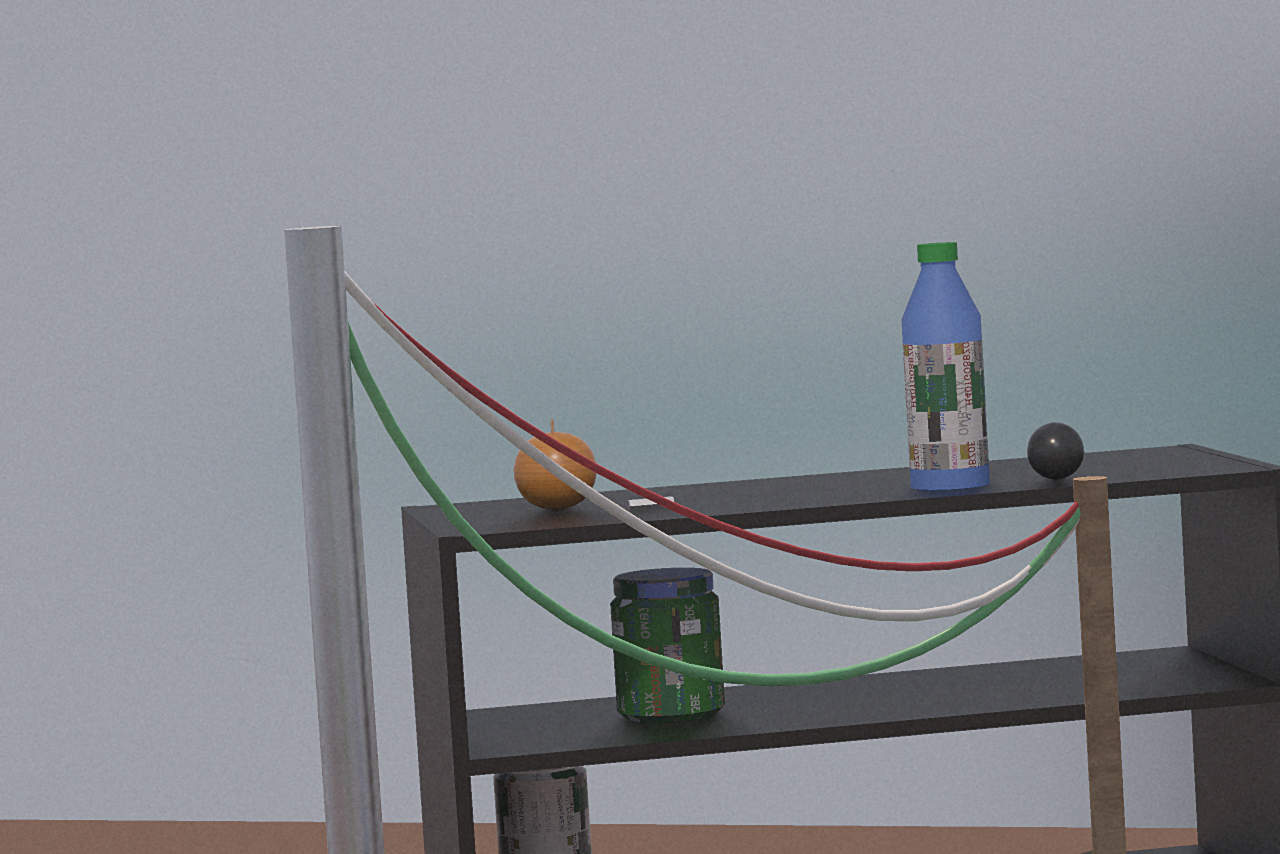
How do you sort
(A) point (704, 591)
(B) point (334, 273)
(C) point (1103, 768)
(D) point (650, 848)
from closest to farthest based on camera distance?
(B) point (334, 273)
(C) point (1103, 768)
(A) point (704, 591)
(D) point (650, 848)

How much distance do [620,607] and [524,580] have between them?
159.9cm

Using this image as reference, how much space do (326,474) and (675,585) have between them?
162.9 cm

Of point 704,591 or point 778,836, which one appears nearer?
point 704,591

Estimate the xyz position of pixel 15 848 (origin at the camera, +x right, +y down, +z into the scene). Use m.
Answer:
(-0.982, 0.663, 6.228)

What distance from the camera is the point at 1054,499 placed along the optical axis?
2.909 metres

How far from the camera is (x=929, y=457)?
2.946 metres

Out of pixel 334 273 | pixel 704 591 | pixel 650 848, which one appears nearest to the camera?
pixel 334 273

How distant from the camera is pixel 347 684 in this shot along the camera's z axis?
1335 millimetres

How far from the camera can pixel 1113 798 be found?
145.7 cm

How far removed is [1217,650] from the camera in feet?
10.184

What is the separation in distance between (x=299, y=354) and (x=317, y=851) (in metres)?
4.780

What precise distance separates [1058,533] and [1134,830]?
14.557 ft

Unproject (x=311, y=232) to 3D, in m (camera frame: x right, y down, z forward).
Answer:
(-0.110, -0.065, 1.322)

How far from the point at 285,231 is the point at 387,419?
7.3 cm

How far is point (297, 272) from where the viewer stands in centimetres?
132.5

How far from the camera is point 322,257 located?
132.3cm

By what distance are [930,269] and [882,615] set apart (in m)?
1.544

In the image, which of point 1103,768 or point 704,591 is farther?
point 704,591

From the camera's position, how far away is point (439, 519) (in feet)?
9.697

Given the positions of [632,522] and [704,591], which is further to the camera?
[704,591]

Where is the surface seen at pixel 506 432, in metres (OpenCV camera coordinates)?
(-0.046, 0.002, 1.361)

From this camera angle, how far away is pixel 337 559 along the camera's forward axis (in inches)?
52.43
